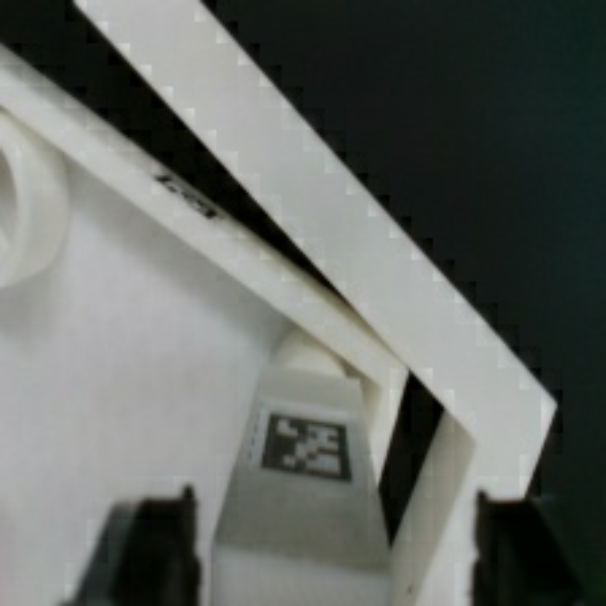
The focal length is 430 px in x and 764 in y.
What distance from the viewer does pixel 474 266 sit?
164 millimetres

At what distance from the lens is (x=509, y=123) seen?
160 mm

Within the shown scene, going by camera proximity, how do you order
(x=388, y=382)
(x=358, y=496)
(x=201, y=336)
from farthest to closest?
(x=201, y=336) > (x=388, y=382) > (x=358, y=496)

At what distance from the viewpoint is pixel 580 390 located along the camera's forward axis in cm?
16.9

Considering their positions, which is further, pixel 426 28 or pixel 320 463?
pixel 426 28

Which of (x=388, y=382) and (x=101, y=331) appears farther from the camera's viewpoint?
(x=101, y=331)

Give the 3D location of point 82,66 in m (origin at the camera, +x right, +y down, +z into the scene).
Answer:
(-0.082, -0.048, 0.157)

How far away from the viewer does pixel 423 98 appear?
6.27 inches

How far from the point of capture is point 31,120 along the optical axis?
13.9 centimetres

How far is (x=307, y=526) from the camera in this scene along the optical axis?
0.078 meters

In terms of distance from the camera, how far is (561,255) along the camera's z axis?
164mm

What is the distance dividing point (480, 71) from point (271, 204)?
8.5cm

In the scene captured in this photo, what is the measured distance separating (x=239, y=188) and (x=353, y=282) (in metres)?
0.050

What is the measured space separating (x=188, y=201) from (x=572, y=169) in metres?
0.142

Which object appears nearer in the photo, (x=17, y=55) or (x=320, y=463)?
(x=320, y=463)

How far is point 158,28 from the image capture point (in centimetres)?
13.0

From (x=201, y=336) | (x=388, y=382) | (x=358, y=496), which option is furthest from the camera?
(x=201, y=336)

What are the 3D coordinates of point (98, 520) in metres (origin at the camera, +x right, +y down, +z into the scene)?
(-0.083, 0.050, 0.170)

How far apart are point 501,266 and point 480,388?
0.039m

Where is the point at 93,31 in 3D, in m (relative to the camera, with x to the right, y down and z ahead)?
(-0.078, -0.055, 0.156)

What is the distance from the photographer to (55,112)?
0.459ft

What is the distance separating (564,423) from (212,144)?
0.481ft

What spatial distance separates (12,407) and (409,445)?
155mm
